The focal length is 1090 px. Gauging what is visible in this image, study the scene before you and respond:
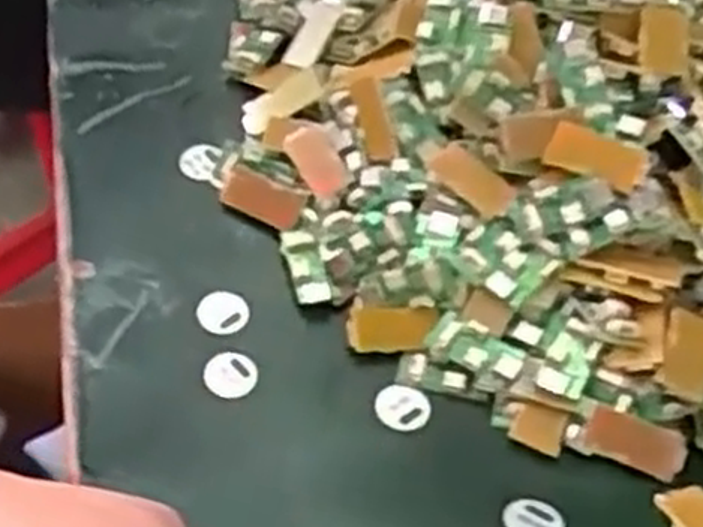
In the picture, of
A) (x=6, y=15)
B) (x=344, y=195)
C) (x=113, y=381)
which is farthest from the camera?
(x=6, y=15)

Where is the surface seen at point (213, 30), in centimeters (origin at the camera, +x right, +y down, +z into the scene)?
(-5.8, -9.6, 45.0)

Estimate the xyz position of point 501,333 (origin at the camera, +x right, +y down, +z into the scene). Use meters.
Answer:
(0.048, 0.023, 0.366)

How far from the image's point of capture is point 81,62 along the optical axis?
436 millimetres

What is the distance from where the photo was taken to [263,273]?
1.258 feet

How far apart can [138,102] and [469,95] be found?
0.13 metres

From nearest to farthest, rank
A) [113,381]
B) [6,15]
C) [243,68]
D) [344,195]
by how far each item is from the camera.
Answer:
[113,381], [344,195], [243,68], [6,15]

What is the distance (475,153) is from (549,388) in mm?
85

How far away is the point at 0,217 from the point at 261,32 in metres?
1.01

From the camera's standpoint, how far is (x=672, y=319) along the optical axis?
36.0cm

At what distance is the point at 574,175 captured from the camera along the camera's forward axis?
0.37 m

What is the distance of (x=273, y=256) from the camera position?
387 mm

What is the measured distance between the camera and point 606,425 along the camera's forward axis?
351 millimetres

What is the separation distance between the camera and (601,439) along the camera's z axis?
34.9cm

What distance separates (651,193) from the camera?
371 mm

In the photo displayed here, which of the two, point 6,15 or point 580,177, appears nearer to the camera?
point 580,177

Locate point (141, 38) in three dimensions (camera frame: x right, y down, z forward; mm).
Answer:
(-87, -93, 446)

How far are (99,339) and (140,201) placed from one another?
61 mm

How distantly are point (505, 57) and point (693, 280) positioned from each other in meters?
0.10

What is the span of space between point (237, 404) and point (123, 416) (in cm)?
3.8

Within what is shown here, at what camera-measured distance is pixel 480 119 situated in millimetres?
388

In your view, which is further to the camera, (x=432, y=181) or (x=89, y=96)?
(x=89, y=96)

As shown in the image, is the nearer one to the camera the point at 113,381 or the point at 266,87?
the point at 113,381
